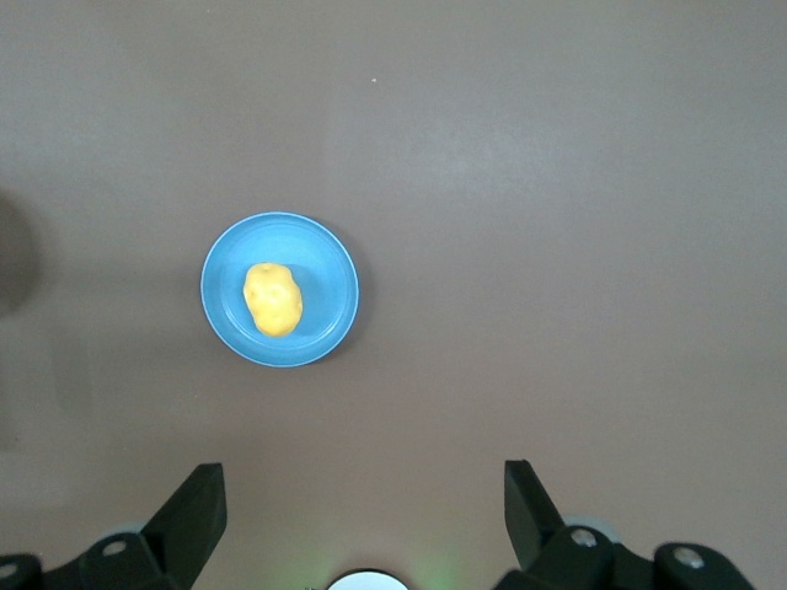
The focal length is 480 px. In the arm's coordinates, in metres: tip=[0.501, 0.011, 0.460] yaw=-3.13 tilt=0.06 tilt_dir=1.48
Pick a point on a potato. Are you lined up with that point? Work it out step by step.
Potato: at (272, 299)
Going straight down, the gripper lands at: (386, 281)
Gap right in the image ≈ -0.133 m
Gap up in the image ≈ -0.010 m
Image right, in the arm's axes = (cos(yaw), sin(yaw)) = (cos(-3.13), sin(-3.13)) = (-1.000, -0.012)
Image up, in the arm's axes = (-sin(yaw), cos(yaw)) = (0.012, -1.000)
Move = gap right × image right + gap up × image up = -0.133 × (-1.000, -0.012) + (-0.010) × (0.012, -1.000) = (0.133, 0.012) m
New position = tip + move = (0.501, 0.011) + (0.133, 0.012) = (0.634, 0.023) m
Length of the move = √(0.133² + 0.012²) = 0.134 m
Lined up (within 0.02 m)? 0.134 ≥ 0.02, so no
